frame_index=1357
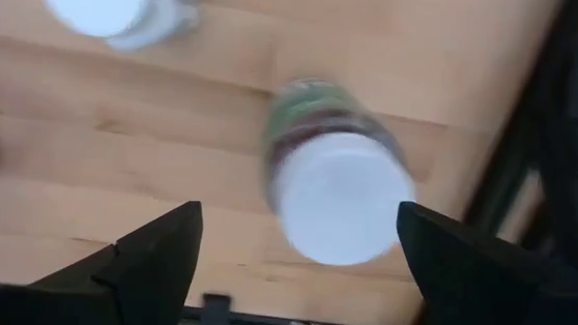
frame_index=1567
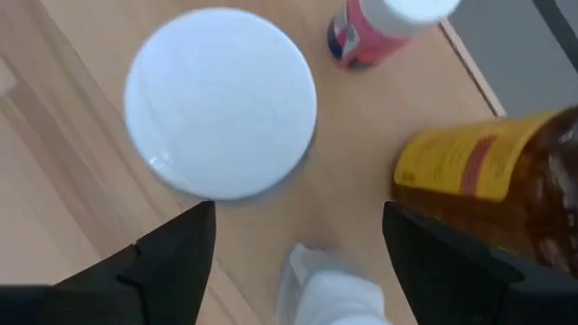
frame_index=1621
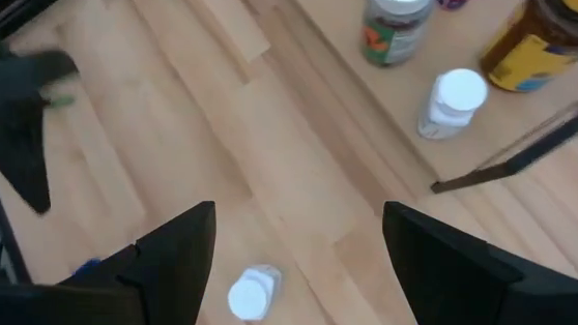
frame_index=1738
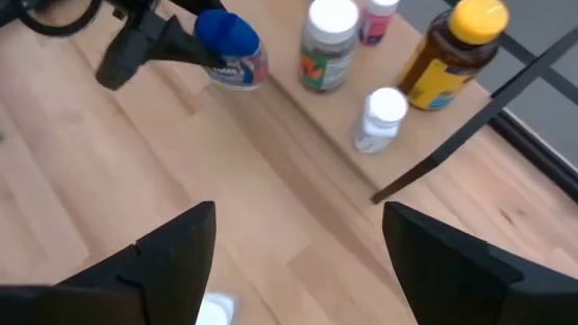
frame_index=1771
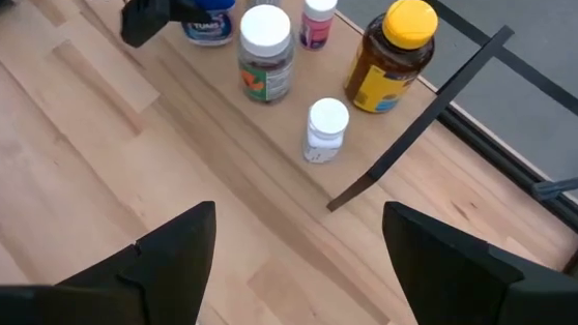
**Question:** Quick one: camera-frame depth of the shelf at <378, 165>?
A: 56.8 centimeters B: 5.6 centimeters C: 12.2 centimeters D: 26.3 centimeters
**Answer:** D

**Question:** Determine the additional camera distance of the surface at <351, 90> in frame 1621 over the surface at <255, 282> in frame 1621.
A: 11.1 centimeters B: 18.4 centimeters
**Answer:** A

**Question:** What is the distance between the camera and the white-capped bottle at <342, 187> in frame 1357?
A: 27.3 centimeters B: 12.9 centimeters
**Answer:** B

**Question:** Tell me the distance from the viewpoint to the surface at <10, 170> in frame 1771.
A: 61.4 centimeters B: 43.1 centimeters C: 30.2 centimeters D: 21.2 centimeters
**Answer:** B

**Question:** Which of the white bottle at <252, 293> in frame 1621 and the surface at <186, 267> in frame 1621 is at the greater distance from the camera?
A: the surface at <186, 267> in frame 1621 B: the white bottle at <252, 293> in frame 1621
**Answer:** B

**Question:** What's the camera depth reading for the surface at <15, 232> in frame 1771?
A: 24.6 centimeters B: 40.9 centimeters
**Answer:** B

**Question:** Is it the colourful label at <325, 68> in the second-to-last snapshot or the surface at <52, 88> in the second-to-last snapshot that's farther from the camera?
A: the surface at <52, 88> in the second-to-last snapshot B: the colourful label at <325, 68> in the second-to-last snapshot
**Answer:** A

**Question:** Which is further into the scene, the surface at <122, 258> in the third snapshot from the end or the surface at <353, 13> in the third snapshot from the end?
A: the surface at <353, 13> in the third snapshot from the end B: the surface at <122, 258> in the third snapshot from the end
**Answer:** A

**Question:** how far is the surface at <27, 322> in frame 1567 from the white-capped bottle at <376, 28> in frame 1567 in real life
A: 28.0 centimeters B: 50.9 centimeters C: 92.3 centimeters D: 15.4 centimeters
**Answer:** D

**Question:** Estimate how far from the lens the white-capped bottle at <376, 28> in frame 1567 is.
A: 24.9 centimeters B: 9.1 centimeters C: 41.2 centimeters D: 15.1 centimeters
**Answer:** D

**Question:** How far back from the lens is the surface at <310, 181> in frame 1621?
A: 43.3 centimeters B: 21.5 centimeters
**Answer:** A

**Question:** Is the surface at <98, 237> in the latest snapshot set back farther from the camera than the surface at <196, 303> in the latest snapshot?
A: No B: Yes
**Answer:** B

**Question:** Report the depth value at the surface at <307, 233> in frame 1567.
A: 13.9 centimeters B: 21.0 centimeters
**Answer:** B

